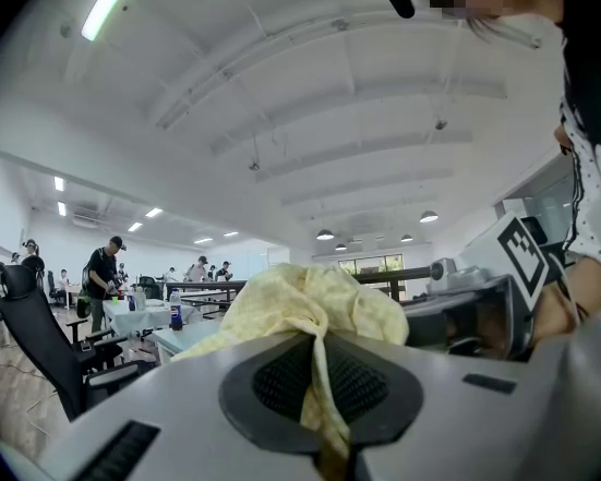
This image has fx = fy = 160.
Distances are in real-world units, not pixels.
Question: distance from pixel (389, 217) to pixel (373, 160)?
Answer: 10.2 feet

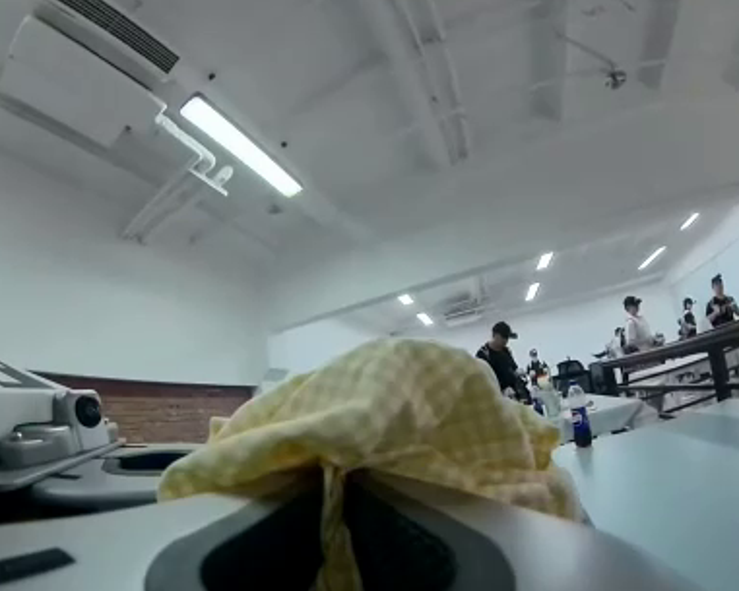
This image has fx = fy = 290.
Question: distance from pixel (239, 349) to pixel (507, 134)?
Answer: 12.9 feet

